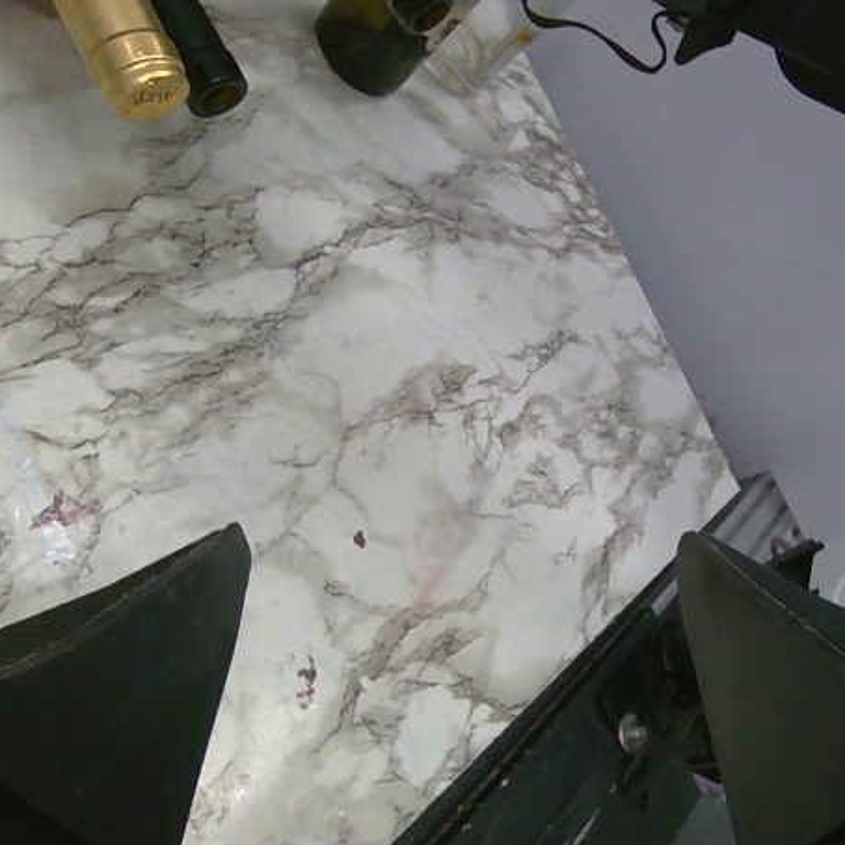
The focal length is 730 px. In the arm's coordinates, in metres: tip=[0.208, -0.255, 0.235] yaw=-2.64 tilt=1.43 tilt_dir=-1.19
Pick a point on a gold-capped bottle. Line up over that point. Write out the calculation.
Gold-capped bottle: pixel (134, 64)
Spot straight below the gripper: (106, 700)
Offset right in the image: about -0.079 m (measured parallel to the ground, though from here the point appears right of the landing spot)
Offset up in the image: about 0.169 m
Image right, in the arm's axes = (cos(yaw), sin(yaw)) = (cos(-2.64), sin(-2.64)) = (-0.877, -0.481)
Image up, in the arm's axes = (-sin(yaw), cos(yaw)) = (0.481, -0.877)
Move = offset right * image right + offset up * image up = -0.079 * (-0.877, -0.481) + 0.169 * (0.481, -0.877) = (0.151, -0.110) m
Goal = tip + move = (0.208, -0.255) + (0.151, -0.110) = (0.359, -0.365) m
Length of the move = sqrt(0.151^2 + (-0.110)^2) = 0.187 m
Lined up before the move (within 0.02 m)? 0.187 >= 0.02, so no
